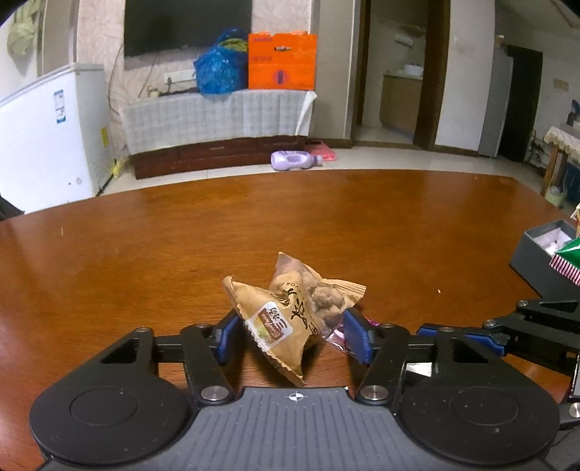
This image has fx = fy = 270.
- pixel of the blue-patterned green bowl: blue-patterned green bowl not found
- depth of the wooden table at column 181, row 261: 24 centimetres
